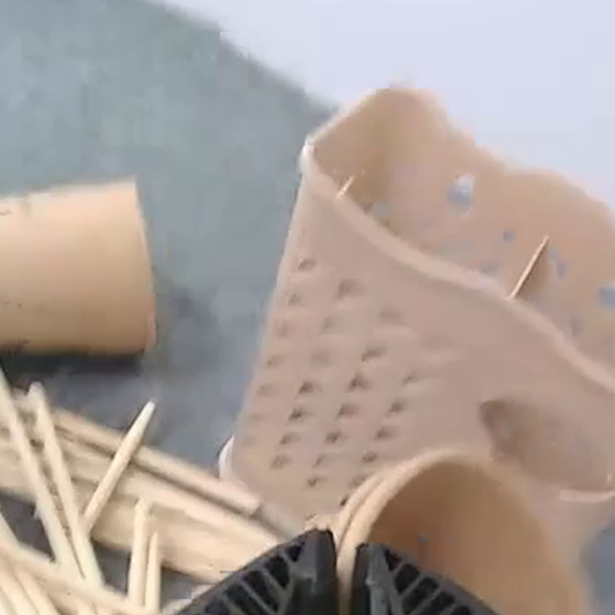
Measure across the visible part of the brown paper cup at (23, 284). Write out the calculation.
Actual size ≈ 6.0 cm
Endpoints: (15, 197), (30, 349)
Size in the image = √((30 - 15)² + (349 - 197)²) = 153 px
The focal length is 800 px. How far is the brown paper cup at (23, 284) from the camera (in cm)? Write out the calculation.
Depth = focal length · actual size / size in the image = 800 · 6.0 / 153 = 31.4 cm
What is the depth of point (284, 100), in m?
0.49
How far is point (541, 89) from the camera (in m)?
0.50
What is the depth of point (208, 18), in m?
0.52
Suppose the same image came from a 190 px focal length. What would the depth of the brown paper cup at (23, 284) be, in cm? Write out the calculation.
Depth = focal length · actual size / size in the image = 190 · 6.0 / 153 = 7.5 cm
